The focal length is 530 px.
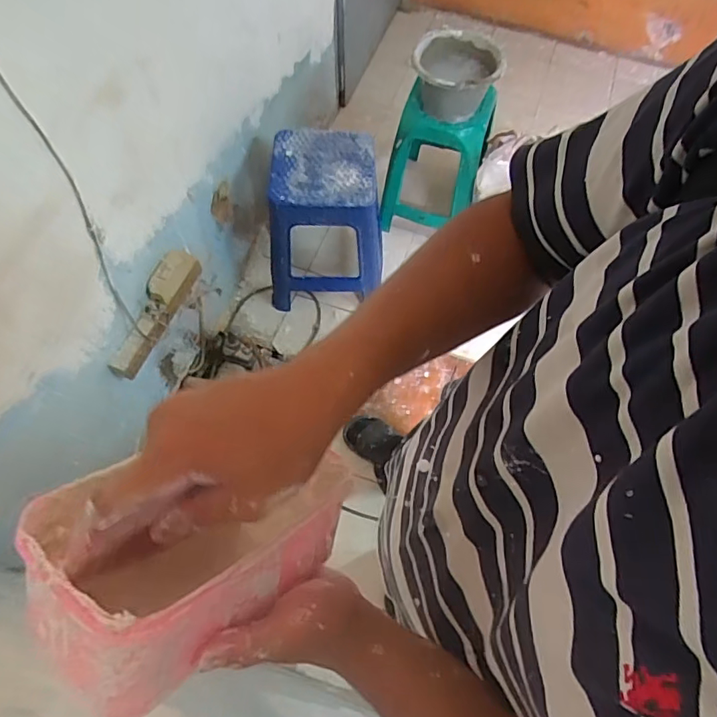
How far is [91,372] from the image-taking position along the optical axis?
1.16 meters

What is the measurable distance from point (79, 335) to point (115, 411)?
0.20 meters

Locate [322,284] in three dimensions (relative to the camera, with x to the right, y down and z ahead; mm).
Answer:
(-105, -226, 1584)

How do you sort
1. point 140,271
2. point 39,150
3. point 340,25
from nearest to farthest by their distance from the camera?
point 39,150
point 140,271
point 340,25

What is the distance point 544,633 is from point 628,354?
5.16 inches

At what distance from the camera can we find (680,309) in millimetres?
205

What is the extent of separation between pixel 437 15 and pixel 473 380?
2537 mm

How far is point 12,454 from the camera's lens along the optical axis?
102.0 centimetres

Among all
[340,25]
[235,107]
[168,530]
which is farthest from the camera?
[340,25]

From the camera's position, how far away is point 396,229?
69.68 inches

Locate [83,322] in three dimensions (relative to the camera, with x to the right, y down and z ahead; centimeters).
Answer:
(-55.4, -7.7, 109.2)

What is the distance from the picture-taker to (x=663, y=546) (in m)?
0.20

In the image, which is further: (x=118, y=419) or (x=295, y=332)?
(x=295, y=332)

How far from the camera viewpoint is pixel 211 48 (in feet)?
4.25

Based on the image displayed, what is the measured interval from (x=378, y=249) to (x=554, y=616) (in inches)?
51.98

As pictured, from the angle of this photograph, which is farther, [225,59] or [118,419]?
[225,59]

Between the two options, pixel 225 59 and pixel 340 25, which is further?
pixel 340 25

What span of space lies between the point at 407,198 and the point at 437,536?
1939 mm

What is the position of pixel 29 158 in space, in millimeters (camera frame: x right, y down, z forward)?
(-505, -310, 821)

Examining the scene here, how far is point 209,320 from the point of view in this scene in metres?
1.57

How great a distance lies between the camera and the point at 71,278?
3.350 ft

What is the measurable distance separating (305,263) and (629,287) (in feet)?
5.13

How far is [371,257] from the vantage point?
1479mm
